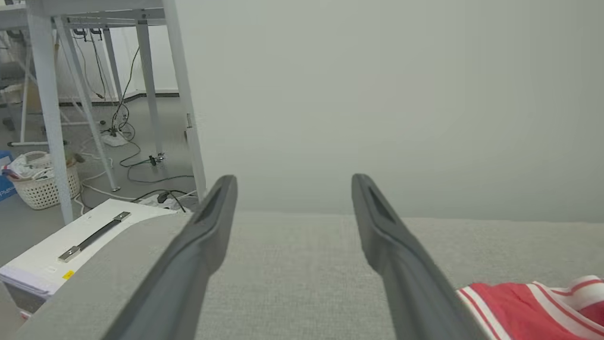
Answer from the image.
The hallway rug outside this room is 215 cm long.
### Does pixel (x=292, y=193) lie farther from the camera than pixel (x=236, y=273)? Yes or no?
yes

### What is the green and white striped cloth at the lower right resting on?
The striped cloth is red and white, not green and white, and it is on the grey surface.

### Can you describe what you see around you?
My two grey gripper fingers reach over a flat grey surface with a plain pale panel behind it. Some striped fabric lies at the lower right. On the left I can see white table legs, loose cables on the floor and a container holding some items.

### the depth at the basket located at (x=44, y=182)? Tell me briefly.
104.9 centimetres or so.

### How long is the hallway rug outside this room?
The hallway rug is 215 cm long.

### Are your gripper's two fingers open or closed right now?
Open, with a gap between them

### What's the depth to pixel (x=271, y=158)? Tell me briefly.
Roughly 66.5 centimetres from the viewpoint.

